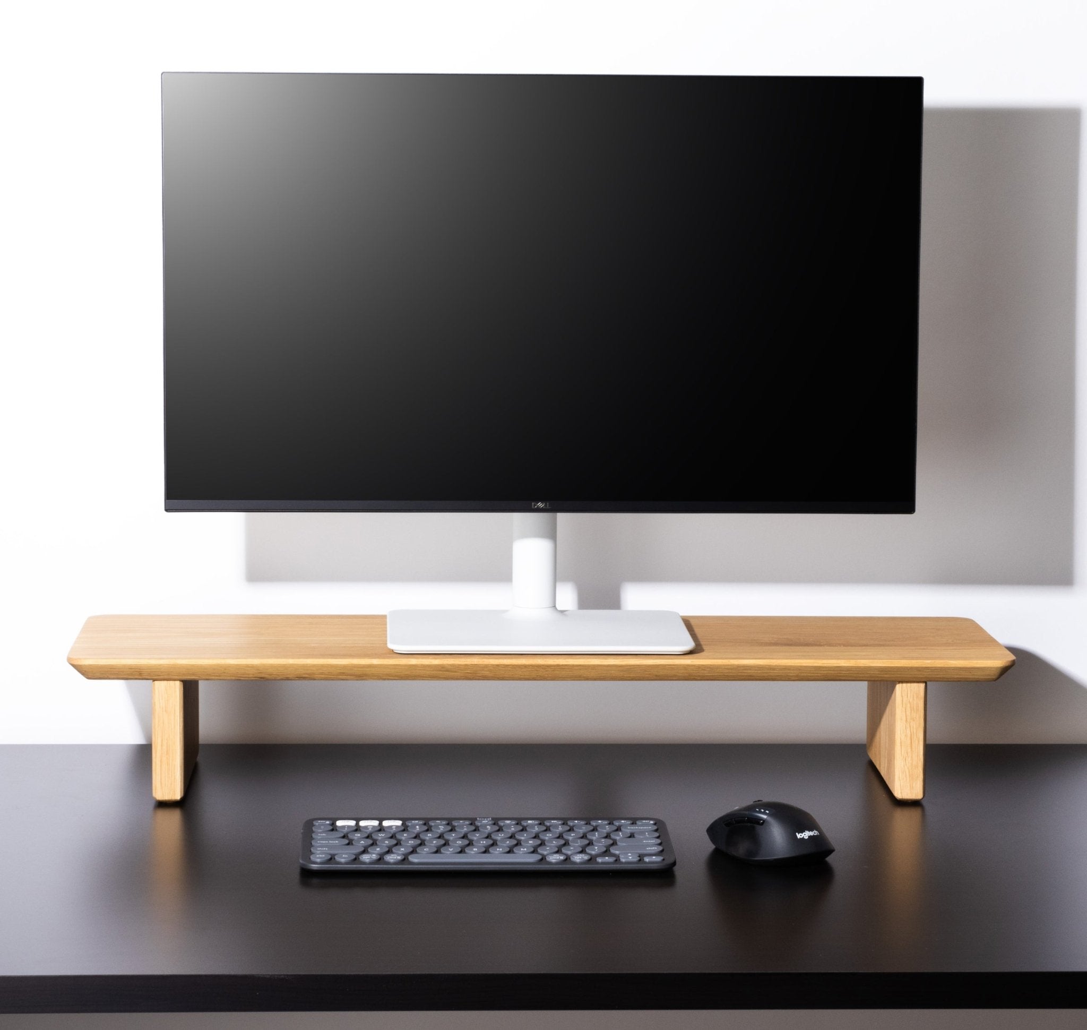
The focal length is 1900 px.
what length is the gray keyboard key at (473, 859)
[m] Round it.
0.1 m.
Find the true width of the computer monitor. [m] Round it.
0.6 m.
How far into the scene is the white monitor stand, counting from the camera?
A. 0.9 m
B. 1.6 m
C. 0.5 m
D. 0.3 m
B.
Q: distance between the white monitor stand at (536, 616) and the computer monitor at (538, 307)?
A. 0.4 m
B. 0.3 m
B.
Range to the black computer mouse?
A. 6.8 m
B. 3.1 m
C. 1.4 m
C.
